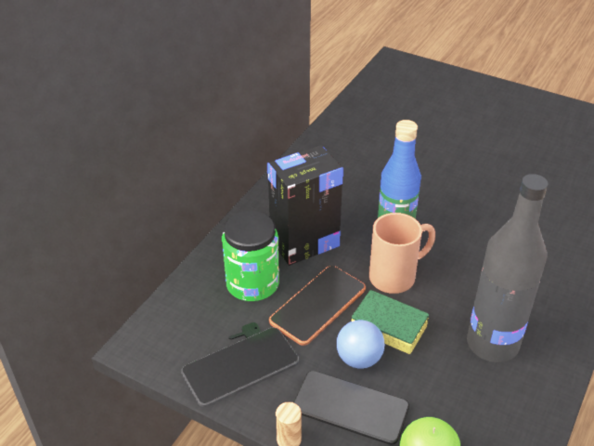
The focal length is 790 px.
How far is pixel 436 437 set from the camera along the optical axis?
0.955 m

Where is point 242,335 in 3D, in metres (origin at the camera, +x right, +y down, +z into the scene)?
(-0.080, 0.165, 1.157)

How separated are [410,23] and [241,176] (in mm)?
1974

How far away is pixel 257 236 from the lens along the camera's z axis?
3.731 feet

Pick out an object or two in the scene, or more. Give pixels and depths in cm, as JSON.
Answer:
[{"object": "mug", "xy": [397, 259], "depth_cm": 116.9}, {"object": "ball", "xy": [360, 344], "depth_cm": 107.1}]

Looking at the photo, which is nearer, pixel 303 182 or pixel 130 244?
pixel 303 182

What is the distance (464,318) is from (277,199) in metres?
0.334

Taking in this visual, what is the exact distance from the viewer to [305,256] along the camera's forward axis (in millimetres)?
1269

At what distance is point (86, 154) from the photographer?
1.274 meters

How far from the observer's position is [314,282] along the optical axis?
1225 mm

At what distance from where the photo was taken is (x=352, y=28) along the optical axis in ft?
11.371

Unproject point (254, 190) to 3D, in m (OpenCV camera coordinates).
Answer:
(-0.075, -0.057, 1.398)

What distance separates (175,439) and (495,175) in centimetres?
104.9

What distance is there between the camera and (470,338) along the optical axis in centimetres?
113.4

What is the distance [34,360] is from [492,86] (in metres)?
1.040

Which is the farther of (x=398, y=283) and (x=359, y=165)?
(x=359, y=165)

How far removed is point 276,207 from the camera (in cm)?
122.4

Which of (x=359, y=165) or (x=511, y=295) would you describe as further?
(x=359, y=165)
